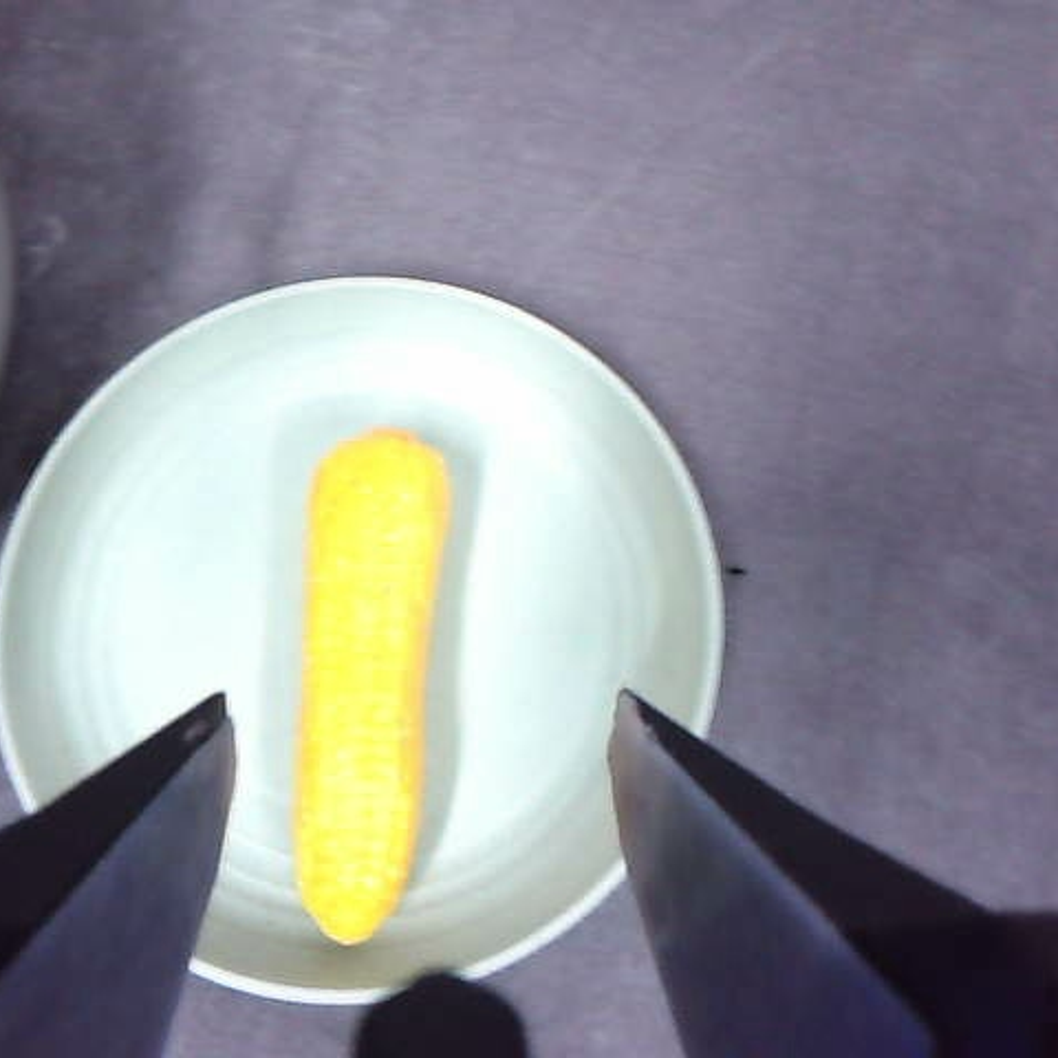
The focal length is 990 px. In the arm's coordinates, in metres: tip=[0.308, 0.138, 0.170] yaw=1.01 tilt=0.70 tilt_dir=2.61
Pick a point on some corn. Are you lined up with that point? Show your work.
Corn: at (380, 497)
Spot straight below the gripper: (431, 795)
Offset right in the image: about -0.015 m
Offset up in the image: about 0.074 m
Image right, in the arm's axes = (cos(yaw), sin(yaw)) = (cos(1.01), sin(1.01)) = (0.532, 0.847)
Image up, in the arm's axes = (-sin(yaw), cos(yaw)) = (-0.847, 0.532)
Move = offset right * image right + offset up * image up = -0.015 * (0.532, 0.847) + 0.074 * (-0.847, 0.532) = (-0.071, 0.027) m
Target = tip + move = (0.308, 0.138) + (-0.071, 0.027) = (0.237, 0.165) m
Length of the move = sqrt((-0.071)^2 + 0.027^2) = 0.076 m
Lined up (within 0.02 m)? 0.076 >= 0.02, so no
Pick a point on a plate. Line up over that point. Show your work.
Plate: at (150, 594)
Spot straight below the gripper: (431, 795)
Offset right in the image: about -0.086 m
Offset up in the image: about 0.057 m
Image right, in the arm's axes = (cos(yaw), sin(yaw)) = (cos(1.01), sin(1.01)) = (0.532, 0.847)
Image up, in the arm's axes = (-sin(yaw), cos(yaw)) = (-0.847, 0.532)
Move = offset right * image right + offset up * image up = -0.086 * (0.532, 0.847) + 0.057 * (-0.847, 0.532) = (-0.094, -0.043) m
Target = tip + move = (0.308, 0.138) + (-0.094, -0.043) = (0.214, 0.095) m
Length of the move = sqrt((-0.094)^2 + (-0.043)^2) = 0.103 m
Already lined up (within 0.02 m)? 0.103 >= 0.02, so no
